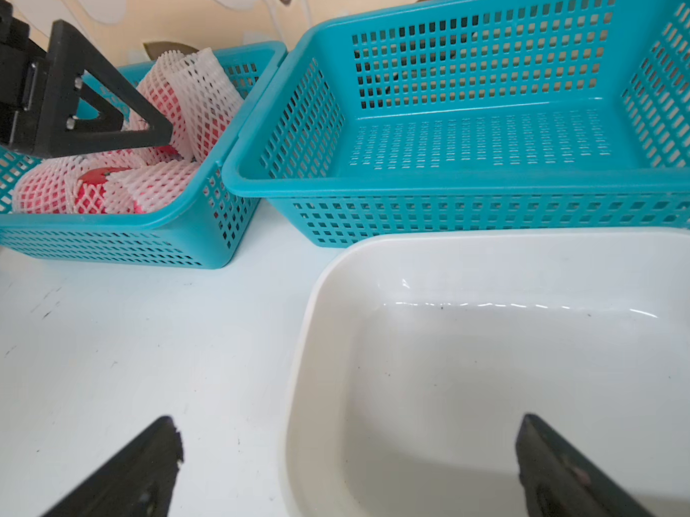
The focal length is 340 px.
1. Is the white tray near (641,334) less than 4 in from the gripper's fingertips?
no
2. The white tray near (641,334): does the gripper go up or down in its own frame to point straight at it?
down
